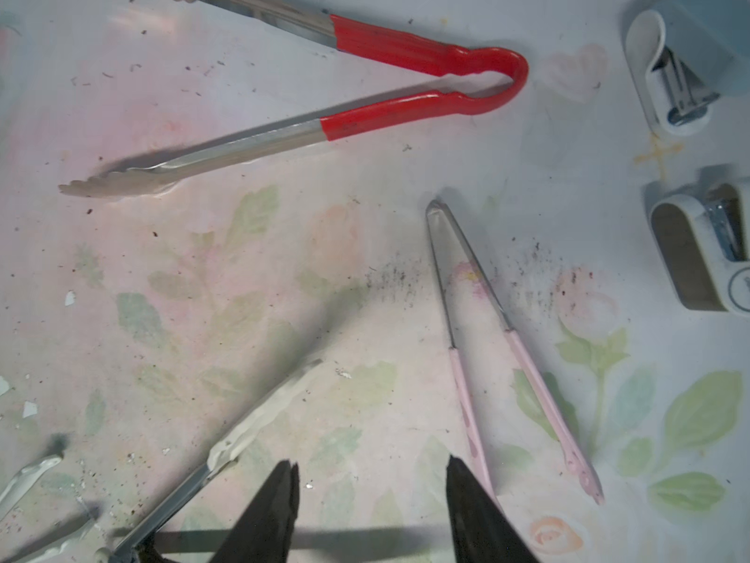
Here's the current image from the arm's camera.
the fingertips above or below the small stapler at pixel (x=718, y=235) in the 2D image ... Below.
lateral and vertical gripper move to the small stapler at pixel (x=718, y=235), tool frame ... 186 mm right / 39 mm up.
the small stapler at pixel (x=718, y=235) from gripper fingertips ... 215 mm.
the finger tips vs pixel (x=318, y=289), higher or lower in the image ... Lower.
